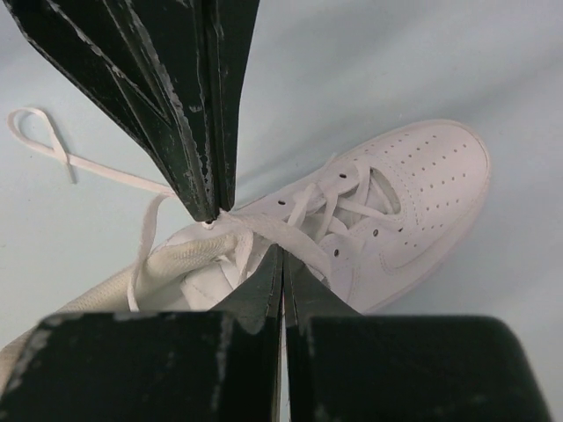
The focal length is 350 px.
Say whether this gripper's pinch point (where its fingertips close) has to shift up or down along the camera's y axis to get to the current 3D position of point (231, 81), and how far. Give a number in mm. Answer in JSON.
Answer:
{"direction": "up", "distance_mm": 51}

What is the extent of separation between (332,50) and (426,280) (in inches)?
7.82

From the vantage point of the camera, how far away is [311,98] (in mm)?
279

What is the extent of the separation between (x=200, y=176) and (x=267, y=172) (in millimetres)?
171

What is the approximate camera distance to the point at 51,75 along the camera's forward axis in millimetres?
315

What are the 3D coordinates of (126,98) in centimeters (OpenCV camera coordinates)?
(-4.9, -3.5, 10.5)

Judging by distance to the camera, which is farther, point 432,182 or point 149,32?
point 432,182

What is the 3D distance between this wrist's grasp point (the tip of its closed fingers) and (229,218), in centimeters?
2.8

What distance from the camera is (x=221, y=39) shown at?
81 millimetres

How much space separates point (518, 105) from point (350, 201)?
7.11 inches

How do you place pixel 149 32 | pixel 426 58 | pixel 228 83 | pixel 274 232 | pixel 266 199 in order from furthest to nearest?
pixel 426 58, pixel 266 199, pixel 274 232, pixel 228 83, pixel 149 32

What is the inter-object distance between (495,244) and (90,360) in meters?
0.266

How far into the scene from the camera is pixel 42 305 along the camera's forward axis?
0.881ft

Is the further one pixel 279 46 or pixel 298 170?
pixel 279 46

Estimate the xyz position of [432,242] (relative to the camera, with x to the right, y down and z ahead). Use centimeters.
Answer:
(8.5, 1.7, 19.8)

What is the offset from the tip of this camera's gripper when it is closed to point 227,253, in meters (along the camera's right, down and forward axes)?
(-0.024, 0.001, 0.001)

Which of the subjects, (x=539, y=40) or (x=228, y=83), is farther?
(x=539, y=40)

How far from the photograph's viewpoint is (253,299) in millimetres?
88

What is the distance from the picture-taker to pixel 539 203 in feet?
0.794

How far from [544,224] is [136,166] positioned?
0.313 meters

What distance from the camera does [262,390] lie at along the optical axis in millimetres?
61

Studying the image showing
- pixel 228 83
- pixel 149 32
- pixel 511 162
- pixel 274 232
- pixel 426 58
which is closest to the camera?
pixel 149 32

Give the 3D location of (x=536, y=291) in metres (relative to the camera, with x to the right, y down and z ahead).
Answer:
(0.170, 0.053, 0.230)

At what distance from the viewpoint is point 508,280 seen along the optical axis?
0.767ft

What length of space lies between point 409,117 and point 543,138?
97mm

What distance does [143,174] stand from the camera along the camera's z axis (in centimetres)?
28.2

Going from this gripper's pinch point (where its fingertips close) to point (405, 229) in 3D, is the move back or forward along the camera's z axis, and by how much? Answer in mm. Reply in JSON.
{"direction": "forward", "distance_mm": 35}
